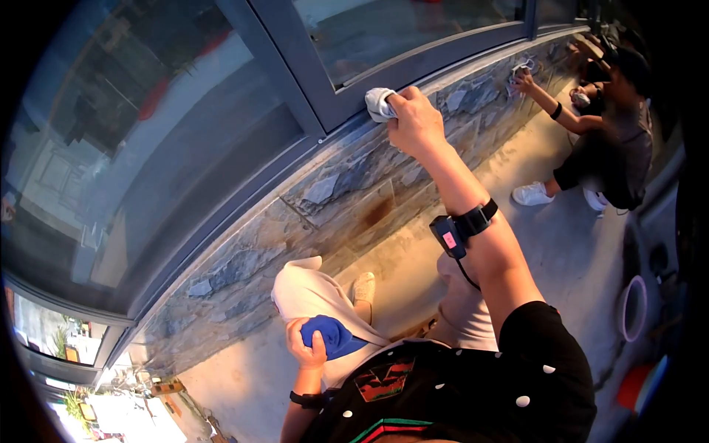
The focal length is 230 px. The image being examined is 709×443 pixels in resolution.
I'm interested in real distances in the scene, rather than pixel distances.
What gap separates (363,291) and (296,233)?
1.372 feet

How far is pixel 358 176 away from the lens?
49.5 centimetres

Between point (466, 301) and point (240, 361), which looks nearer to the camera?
point (466, 301)

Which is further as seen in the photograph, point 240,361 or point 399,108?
point 240,361

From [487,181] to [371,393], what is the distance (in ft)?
3.218

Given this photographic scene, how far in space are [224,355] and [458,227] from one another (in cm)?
127.6

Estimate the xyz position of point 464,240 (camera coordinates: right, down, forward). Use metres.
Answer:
(0.177, 0.026, 0.310)

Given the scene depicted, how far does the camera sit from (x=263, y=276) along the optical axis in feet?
1.978

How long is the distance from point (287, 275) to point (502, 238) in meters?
0.444

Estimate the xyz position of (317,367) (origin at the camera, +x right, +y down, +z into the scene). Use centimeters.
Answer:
(-6.4, 30.8, 41.6)

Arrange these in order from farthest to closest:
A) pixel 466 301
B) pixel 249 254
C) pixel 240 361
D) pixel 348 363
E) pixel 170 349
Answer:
1. pixel 240 361
2. pixel 170 349
3. pixel 249 254
4. pixel 348 363
5. pixel 466 301

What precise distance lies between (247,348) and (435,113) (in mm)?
1190

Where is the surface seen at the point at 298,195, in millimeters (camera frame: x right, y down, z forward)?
(-95, -55, 435)

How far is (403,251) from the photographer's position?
0.893 meters

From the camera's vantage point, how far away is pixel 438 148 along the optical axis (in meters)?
0.298

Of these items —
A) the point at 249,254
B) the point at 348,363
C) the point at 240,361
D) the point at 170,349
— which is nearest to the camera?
the point at 348,363

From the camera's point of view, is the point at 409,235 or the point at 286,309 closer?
the point at 286,309

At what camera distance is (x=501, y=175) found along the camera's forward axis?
879mm

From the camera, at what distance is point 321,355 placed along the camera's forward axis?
412 mm

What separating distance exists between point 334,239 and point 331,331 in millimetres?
295

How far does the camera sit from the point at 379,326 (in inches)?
33.46

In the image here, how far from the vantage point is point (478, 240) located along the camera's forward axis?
0.974 ft

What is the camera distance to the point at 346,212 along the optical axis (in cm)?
59.1
